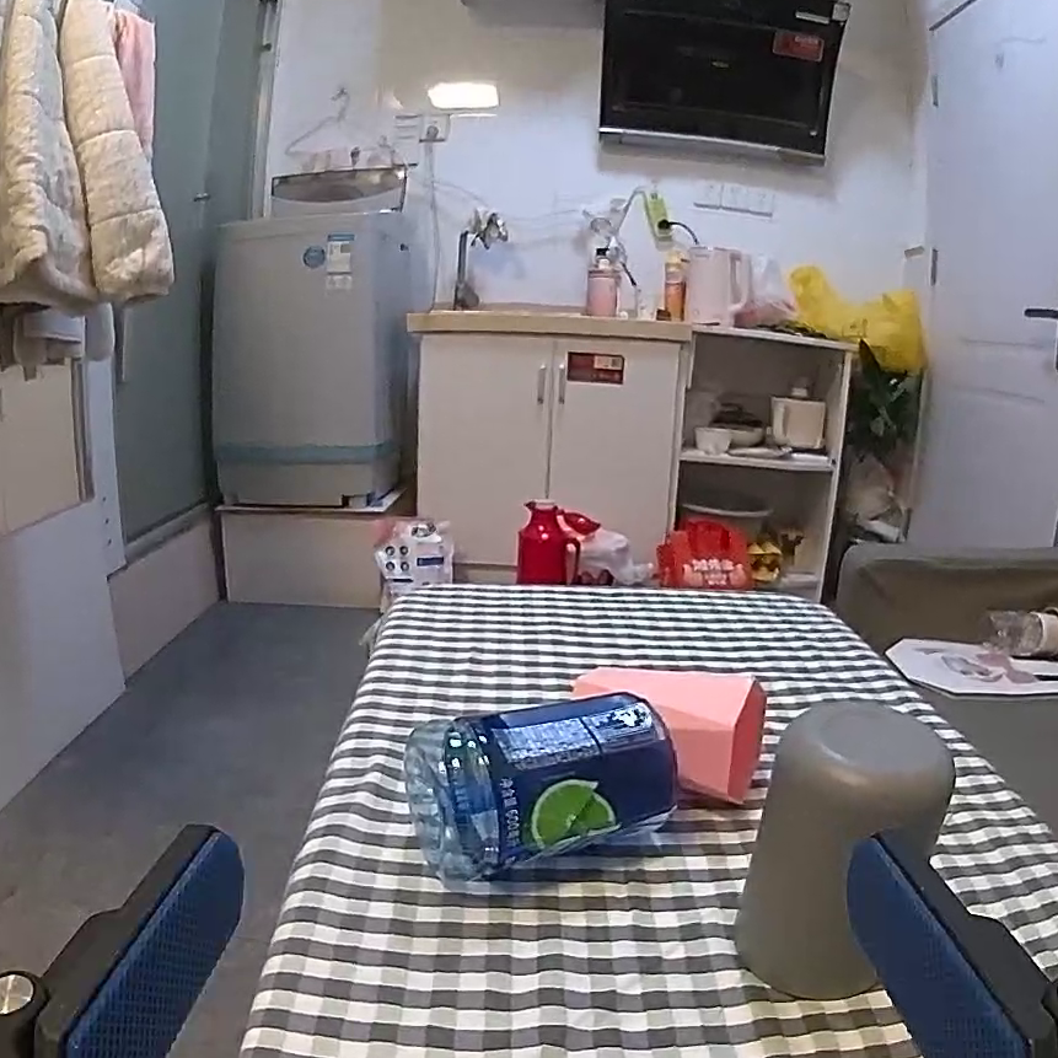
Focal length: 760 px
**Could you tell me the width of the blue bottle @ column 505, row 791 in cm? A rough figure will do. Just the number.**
6

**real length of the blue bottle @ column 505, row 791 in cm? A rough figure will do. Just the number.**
12

